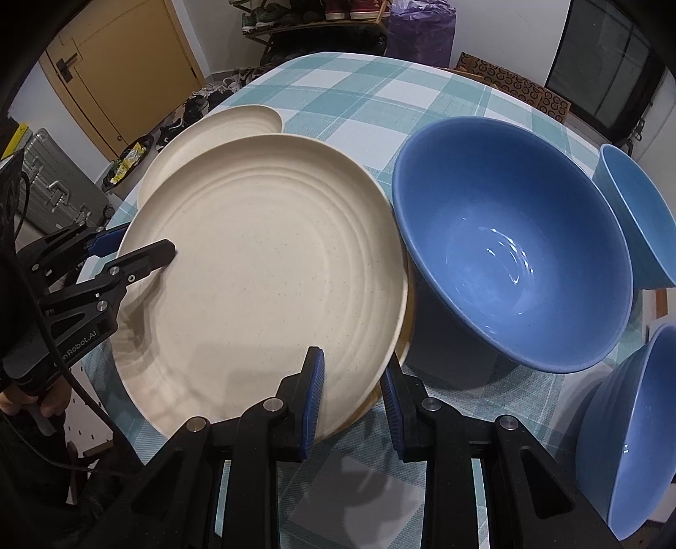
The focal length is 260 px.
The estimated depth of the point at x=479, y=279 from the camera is 17.5 cm.
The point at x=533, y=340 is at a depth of 13.3 cm.
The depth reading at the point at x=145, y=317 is 14.1 cm.
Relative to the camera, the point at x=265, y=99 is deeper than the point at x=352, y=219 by 16.1 cm.
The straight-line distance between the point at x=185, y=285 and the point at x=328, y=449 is 14.6 cm.
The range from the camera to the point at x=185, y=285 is 14.8 cm.
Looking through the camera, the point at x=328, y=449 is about 15.1 cm away.
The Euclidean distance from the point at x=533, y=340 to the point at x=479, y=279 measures 6.2 cm.
